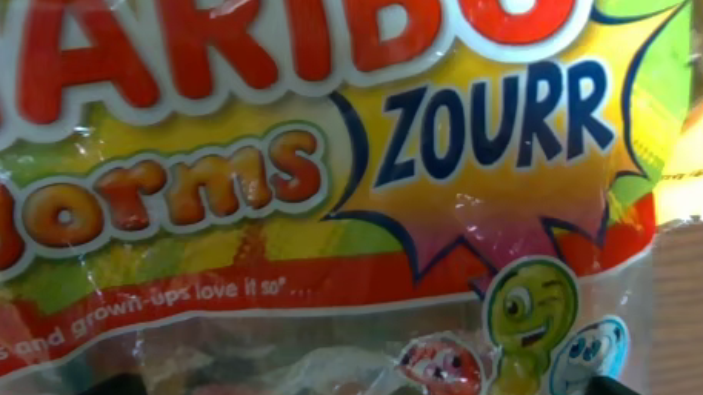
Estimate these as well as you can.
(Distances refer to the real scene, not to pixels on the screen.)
A straight line from point 56,292 to point 151,92 would be 37 millimeters long.
Checking point 646,335 against point 345,143, the farther from the camera turns out to be point 646,335.
From the viewpoint of this photo, point 151,92 is 77 millimeters away.
The distance separating point 646,335 and point 162,220 is roughly 123 millimeters.
From where the picture was taken, point 491,392 is about 87 millimeters away.
The Euclidean distance from point 233,51 to point 491,392 measures 72 millimeters.
The distance from the camera to point 233,51 is 75 millimeters.
